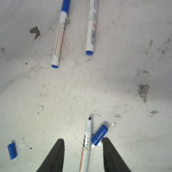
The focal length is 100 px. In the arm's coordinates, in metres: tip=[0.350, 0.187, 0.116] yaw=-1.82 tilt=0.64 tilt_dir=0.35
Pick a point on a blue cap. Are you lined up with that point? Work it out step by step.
Blue cap: pixel (99, 135)
Where the gripper would land if lowered straight down: (100, 118)
Error right in the picture: about 0.000 m
Error up in the picture: about -0.025 m
Picture right, in the arm's axes = (cos(yaw), sin(yaw)) = (cos(-1.82), sin(-1.82)) = (-0.247, -0.969)
Picture up, in the arm's axes = (-sin(yaw), cos(yaw)) = (0.969, -0.247)
Move = error right * picture right + error up * picture up = 0.000 * (-0.247, -0.969) + (-0.025) * (0.969, -0.247) = (-0.024, 0.006) m
Target = tip + move = (0.350, 0.187) + (-0.024, 0.006) = (0.326, 0.193) m
Length of the move = sqrt((-0.024)^2 + 0.006^2) = 0.025 m
Lined up (within 0.02 m)? 0.025 >= 0.02, so no
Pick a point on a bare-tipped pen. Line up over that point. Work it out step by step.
Bare-tipped pen: pixel (86, 146)
Where the gripper would land if lowered straight down: (100, 118)
Error right in the picture: about -0.024 m
Error up in the picture: about -0.046 m
Picture right, in the arm's axes = (cos(yaw), sin(yaw)) = (cos(-1.82), sin(-1.82)) = (-0.247, -0.969)
Picture up, in the arm's axes = (-sin(yaw), cos(yaw)) = (0.969, -0.247)
Move = error right * picture right + error up * picture up = -0.024 * (-0.247, -0.969) + (-0.046) * (0.969, -0.247) = (-0.039, 0.035) m
Target = tip + move = (0.350, 0.187) + (-0.039, 0.035) = (0.311, 0.222) m
Length of the move = sqrt((-0.039)^2 + 0.035^2) = 0.052 m
Lined up to begin with (within 0.02 m)? 0.052 >= 0.02, so no
